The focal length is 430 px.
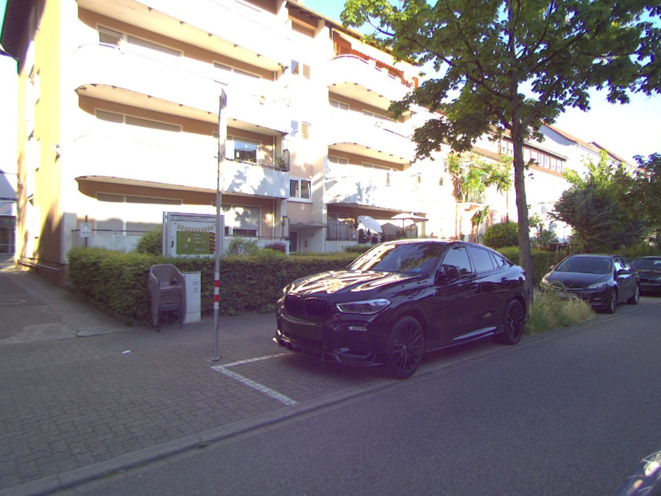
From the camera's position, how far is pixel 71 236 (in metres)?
13.1

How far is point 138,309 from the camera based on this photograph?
8134 millimetres

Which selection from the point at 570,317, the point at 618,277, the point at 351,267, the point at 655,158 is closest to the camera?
the point at 351,267

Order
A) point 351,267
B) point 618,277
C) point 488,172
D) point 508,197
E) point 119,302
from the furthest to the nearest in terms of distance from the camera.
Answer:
point 508,197 > point 488,172 > point 618,277 > point 119,302 > point 351,267

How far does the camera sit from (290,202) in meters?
19.9

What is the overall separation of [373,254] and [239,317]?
3.43m

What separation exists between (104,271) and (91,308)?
110 cm

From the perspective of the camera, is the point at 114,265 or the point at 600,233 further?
the point at 600,233

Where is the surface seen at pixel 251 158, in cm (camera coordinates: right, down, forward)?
(-381, -417, 2043)

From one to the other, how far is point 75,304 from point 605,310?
13.6 metres

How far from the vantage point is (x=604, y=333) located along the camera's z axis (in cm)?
812

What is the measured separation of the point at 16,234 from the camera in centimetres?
2234

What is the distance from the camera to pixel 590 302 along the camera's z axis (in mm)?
10541

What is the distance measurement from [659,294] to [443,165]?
1472 centimetres

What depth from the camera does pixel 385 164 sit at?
79.4 ft

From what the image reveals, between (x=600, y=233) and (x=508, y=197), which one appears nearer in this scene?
(x=600, y=233)

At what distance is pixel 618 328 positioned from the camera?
8620 millimetres

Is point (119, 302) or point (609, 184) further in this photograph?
point (609, 184)

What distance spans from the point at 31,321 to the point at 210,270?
353cm

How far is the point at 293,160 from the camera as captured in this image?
2004cm

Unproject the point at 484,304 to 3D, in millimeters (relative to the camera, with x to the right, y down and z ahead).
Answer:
(2321, 815, 6576)

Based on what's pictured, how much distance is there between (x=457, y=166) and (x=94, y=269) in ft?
76.6

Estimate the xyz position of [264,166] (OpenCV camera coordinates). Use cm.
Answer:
(-292, -344, 1861)
